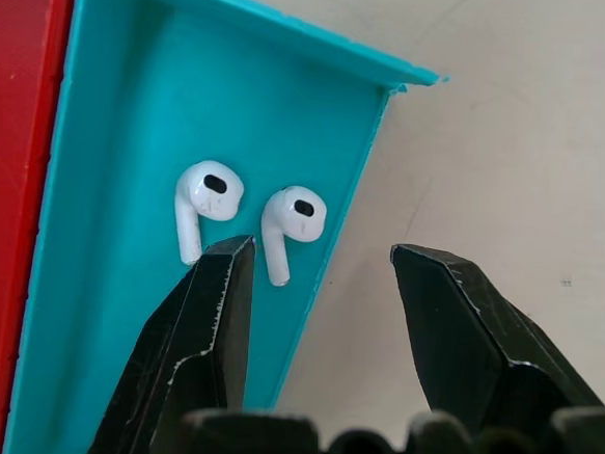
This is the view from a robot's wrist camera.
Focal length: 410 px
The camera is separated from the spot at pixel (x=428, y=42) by 11 centimetres.
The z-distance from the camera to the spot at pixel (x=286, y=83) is 11 centimetres.
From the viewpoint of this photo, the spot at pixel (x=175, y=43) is 11 centimetres away.
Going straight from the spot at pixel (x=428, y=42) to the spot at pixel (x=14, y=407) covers 15 centimetres.
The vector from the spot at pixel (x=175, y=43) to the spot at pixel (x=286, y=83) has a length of 3 centimetres.
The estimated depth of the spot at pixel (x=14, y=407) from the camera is 10 centimetres.
